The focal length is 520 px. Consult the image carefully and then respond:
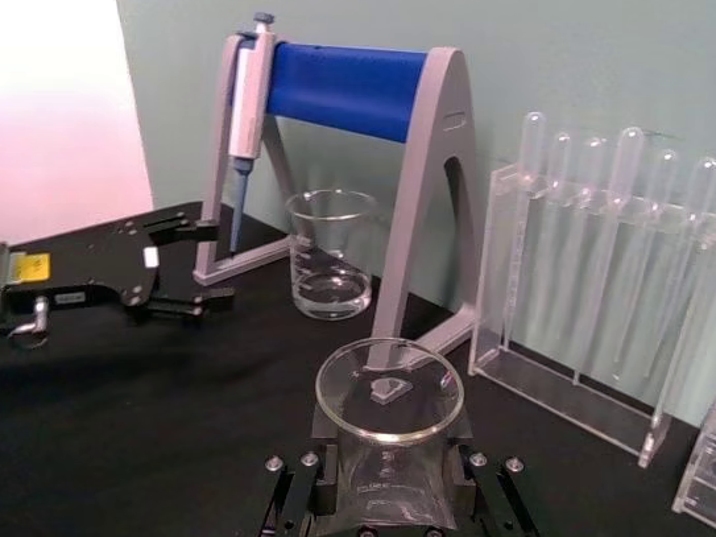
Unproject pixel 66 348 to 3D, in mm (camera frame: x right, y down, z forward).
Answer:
(-276, 76, 495)

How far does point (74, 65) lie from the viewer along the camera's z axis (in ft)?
2.919

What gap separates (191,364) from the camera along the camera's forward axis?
0.476 meters

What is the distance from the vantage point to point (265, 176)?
742mm

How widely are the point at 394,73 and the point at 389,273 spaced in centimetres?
15.7

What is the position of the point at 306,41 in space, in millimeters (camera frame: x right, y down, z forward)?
(-59, -263, 594)

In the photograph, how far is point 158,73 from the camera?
0.885m

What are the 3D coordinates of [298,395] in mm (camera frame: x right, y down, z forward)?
(-50, 107, 442)

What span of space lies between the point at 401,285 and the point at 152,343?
25.8 centimetres

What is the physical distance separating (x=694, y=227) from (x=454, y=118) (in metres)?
0.178

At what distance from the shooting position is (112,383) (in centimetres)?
45.3

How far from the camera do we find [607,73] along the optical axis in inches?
14.69

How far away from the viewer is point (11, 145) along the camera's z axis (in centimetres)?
87.2

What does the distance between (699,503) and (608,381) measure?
0.123 meters

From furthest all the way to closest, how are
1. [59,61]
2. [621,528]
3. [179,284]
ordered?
[59,61] → [179,284] → [621,528]

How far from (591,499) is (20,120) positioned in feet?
3.208

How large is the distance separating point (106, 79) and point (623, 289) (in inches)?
36.30

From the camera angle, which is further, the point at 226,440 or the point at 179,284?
the point at 179,284

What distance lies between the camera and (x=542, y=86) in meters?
0.412

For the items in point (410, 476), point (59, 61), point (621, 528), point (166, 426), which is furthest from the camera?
point (59, 61)

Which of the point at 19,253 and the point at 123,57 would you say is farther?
the point at 123,57

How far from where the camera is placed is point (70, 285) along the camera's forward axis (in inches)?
13.92

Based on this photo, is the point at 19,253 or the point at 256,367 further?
the point at 256,367
